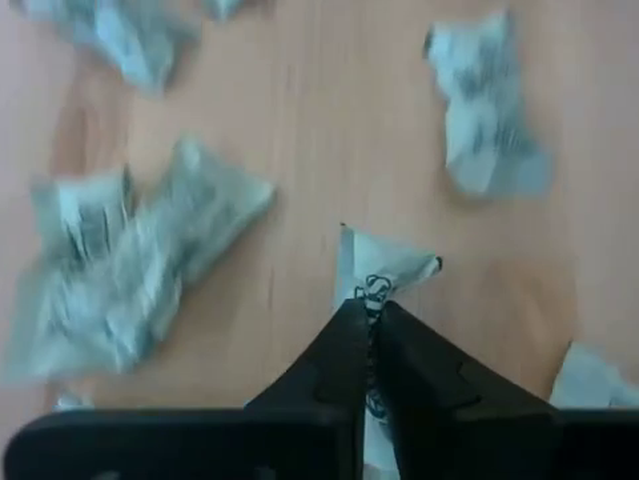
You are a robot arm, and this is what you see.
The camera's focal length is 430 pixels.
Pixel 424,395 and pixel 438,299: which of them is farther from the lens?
Pixel 438,299.
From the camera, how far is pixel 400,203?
12.4 centimeters.
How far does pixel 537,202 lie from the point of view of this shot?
12.3 centimeters.
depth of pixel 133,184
12.9 centimeters.
